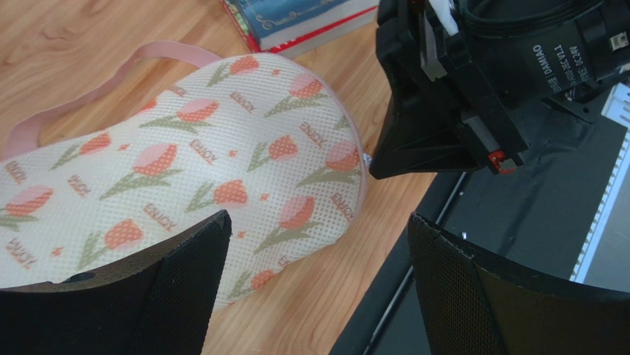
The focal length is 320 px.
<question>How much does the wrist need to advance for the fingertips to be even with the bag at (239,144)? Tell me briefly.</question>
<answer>8.8 centimetres from the fingertips.</answer>
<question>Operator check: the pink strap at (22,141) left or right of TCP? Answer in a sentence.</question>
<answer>The answer is left.</answer>
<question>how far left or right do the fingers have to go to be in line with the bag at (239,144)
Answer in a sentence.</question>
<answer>That's 5.8 centimetres left.</answer>
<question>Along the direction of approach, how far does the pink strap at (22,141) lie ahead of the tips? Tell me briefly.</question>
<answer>11.4 centimetres in the pointing direction.</answer>
